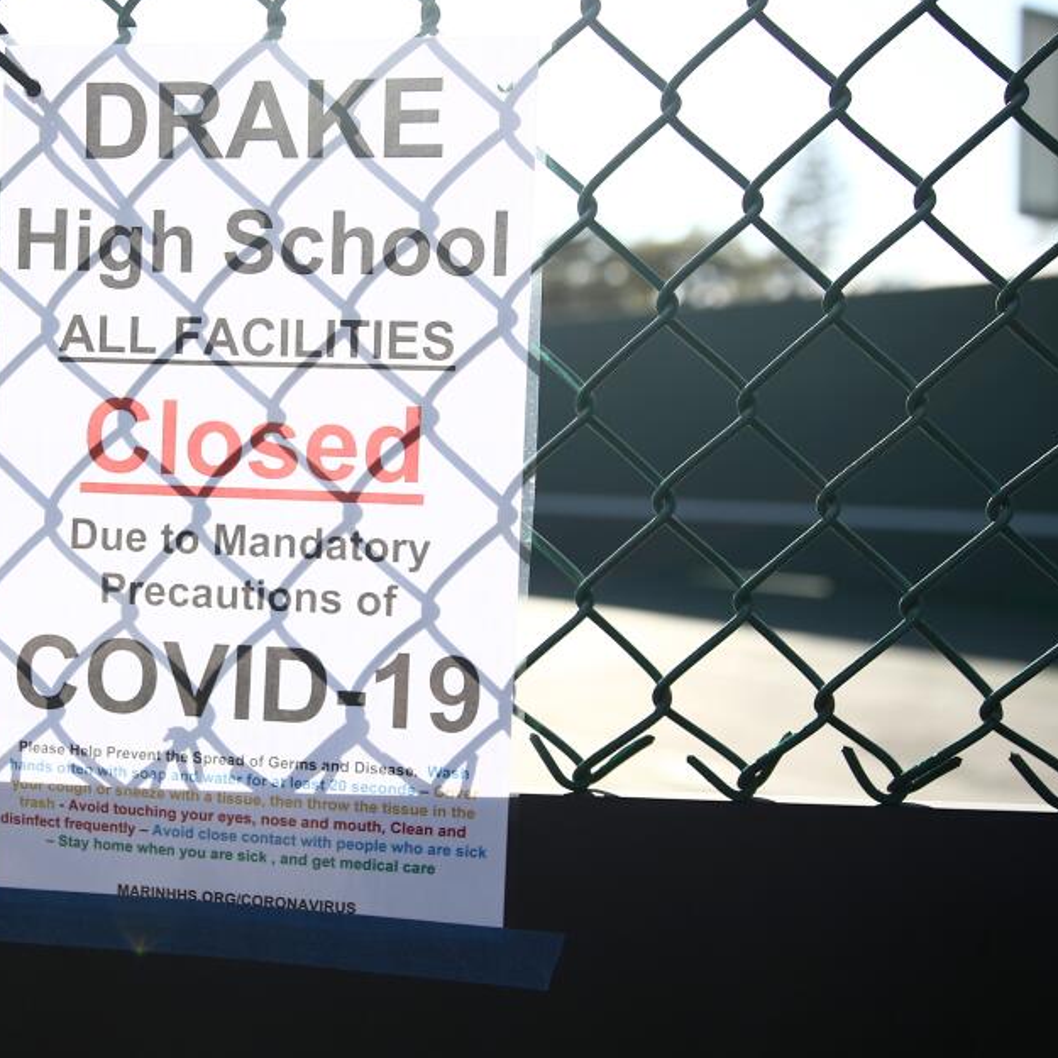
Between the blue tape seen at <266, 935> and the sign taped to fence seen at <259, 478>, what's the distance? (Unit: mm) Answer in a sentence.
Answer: Measured in 3D, the distance from the blue tape seen at <266, 935> to the sign taped to fence seen at <259, 478> is 185 millimeters.
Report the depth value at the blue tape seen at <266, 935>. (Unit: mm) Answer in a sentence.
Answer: From the lens, the blue tape seen at <266, 935> is about 623 millimeters away.
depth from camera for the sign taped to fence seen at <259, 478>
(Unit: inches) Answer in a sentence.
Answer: In this image, the depth of the sign taped to fence seen at <259, 478> is roughly 24.5 inches.
